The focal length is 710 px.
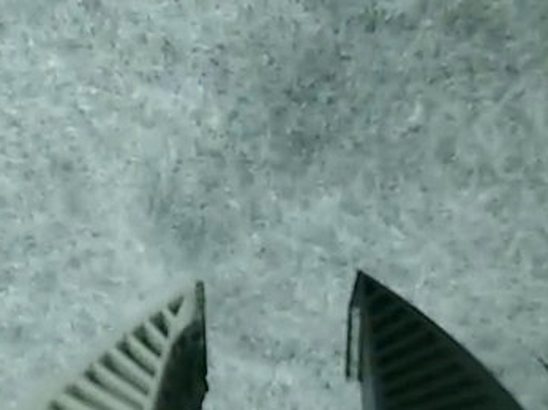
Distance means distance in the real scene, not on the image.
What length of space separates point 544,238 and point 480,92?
0.038m

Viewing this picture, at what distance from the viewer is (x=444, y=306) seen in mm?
169

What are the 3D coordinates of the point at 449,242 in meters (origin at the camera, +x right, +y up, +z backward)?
(0.040, -0.009, -0.165)

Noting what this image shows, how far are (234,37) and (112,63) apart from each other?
2.7cm

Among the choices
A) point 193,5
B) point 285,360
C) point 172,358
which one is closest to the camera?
point 172,358

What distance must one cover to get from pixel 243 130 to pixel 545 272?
0.078 m

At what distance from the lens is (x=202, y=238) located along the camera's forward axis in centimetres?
16.3

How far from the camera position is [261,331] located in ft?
0.557

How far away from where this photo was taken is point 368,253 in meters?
0.165

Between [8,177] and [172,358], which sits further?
[8,177]

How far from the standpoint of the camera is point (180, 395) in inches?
4.24

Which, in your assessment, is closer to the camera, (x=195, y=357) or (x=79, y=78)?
(x=195, y=357)

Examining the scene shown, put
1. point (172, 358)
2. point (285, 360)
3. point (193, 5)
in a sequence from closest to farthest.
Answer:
point (172, 358) → point (193, 5) → point (285, 360)

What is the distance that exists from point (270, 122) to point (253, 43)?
17mm

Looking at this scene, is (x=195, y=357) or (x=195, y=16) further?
(x=195, y=16)

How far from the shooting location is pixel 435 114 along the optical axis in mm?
156

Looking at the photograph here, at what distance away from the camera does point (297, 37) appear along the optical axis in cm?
15.1

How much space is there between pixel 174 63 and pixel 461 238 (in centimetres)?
7.6

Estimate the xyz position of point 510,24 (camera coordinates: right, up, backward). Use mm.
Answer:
(51, 39, -151)

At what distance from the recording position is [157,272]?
165 millimetres

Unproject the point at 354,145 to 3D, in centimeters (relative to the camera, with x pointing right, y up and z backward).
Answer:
(1.8, 1.3, -15.8)

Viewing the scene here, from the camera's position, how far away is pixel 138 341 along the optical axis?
10.9cm
